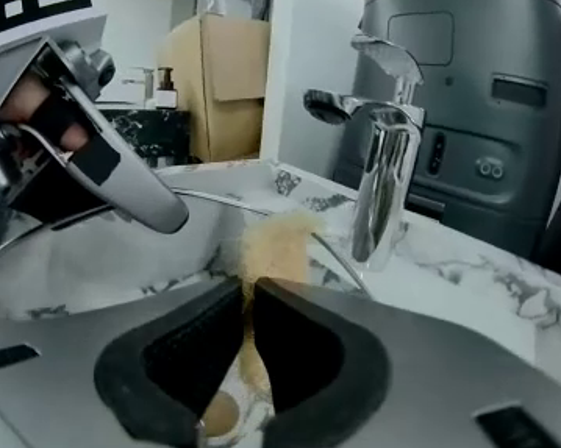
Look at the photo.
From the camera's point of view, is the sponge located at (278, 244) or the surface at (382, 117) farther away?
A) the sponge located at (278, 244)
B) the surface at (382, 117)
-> B)
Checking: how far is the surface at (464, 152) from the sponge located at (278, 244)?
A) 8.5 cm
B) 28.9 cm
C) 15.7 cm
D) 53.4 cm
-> D)
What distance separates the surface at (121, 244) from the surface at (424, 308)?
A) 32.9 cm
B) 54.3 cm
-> A)
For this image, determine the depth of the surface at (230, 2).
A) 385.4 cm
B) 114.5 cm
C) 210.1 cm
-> B)
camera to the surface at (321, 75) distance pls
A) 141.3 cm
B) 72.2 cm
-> B)
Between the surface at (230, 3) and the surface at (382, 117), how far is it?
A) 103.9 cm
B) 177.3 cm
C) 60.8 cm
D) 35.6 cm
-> B)
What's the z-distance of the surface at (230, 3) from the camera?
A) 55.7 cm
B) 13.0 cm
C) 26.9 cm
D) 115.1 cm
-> D)
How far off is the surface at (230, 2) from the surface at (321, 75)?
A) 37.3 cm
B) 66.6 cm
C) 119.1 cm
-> C)
